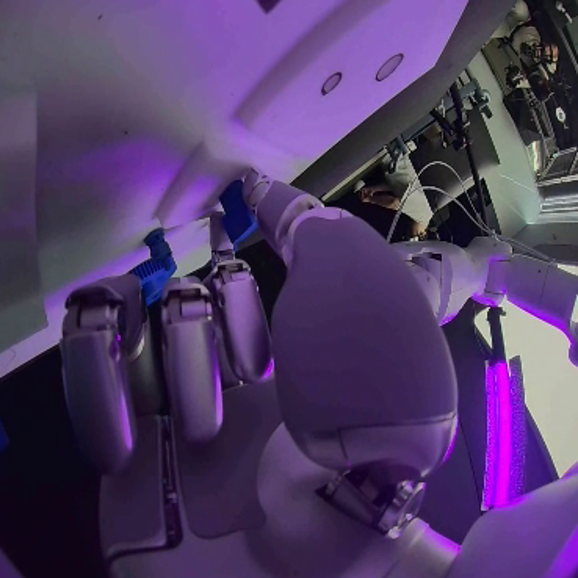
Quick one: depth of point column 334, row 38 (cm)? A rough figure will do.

6

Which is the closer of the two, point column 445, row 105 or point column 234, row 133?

point column 234, row 133

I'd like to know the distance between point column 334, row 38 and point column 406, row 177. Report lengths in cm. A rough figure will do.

166

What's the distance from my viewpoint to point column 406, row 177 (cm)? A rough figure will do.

135

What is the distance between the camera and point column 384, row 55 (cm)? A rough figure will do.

8

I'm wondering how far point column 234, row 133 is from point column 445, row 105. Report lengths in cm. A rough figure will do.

144

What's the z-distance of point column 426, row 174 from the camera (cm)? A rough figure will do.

111

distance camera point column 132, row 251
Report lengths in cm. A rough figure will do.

12

